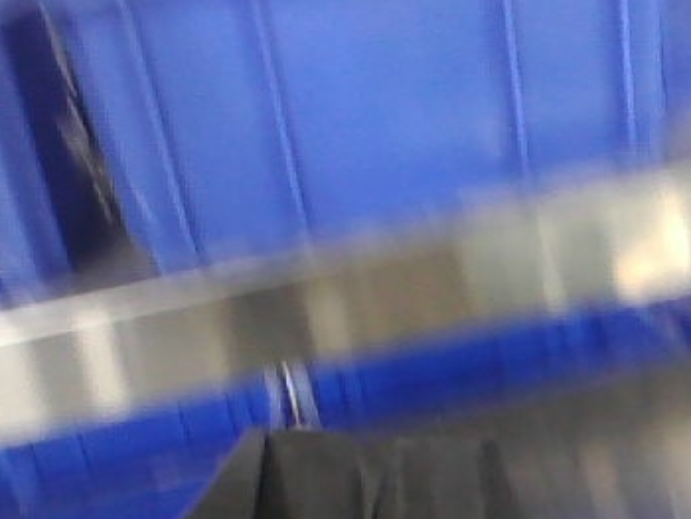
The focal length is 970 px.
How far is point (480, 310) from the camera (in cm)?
51.6
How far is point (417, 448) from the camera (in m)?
0.11
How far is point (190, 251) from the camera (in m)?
0.55
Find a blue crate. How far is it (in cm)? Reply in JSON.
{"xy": [395, 62], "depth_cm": 53.3}
